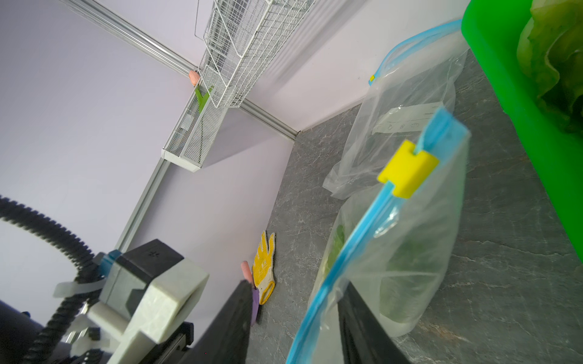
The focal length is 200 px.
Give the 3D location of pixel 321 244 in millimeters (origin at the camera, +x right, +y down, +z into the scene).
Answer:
(64, 142, 460)

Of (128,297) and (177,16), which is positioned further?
(177,16)

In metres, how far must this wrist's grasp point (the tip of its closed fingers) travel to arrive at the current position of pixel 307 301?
0.386

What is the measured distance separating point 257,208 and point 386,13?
642 mm

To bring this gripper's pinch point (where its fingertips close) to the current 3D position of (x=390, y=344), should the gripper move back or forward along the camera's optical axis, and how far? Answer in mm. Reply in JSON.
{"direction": "back", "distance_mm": 33}

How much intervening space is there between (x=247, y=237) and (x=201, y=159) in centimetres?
31.7

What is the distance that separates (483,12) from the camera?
0.244 meters

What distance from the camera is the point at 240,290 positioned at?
88 millimetres

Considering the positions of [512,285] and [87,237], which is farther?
[87,237]

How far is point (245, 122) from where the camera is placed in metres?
0.801

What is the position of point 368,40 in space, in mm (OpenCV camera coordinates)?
(157, -265, 426)

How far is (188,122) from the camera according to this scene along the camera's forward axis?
661 millimetres

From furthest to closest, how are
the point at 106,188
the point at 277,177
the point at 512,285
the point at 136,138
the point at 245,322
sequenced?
the point at 277,177 → the point at 136,138 → the point at 106,188 → the point at 512,285 → the point at 245,322

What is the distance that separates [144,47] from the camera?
0.641m

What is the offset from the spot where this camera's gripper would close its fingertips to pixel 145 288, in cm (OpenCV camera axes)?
(-8.3, 0.7, 1.8)

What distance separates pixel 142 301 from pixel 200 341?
7.3cm

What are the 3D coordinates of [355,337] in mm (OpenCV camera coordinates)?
(22, 53, 72)

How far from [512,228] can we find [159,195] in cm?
77.6

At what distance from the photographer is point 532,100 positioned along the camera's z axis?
175 mm

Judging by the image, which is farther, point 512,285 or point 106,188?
point 106,188

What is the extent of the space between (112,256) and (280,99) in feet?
2.156

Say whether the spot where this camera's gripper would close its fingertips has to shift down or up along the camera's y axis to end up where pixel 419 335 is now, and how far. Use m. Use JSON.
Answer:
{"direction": "down", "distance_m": 0.132}

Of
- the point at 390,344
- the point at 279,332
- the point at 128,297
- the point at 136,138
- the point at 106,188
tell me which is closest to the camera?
the point at 390,344

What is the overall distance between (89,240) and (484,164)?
33.68 inches

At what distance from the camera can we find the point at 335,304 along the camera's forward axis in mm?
86

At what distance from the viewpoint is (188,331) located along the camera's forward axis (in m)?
0.176

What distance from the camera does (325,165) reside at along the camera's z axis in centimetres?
56.7
